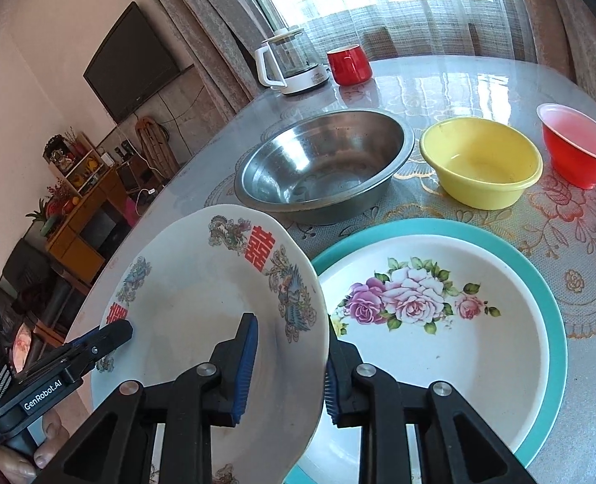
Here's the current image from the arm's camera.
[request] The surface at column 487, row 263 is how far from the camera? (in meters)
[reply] 0.118 meters.
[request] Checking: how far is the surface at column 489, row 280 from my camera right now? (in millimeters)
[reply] 118 millimeters.
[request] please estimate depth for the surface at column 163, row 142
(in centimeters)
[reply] 159.2 centimeters.
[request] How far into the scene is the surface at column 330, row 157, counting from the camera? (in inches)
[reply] 11.4 inches.
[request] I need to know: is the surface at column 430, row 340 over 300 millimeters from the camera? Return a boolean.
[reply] False
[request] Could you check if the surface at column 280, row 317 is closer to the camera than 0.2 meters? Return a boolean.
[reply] True
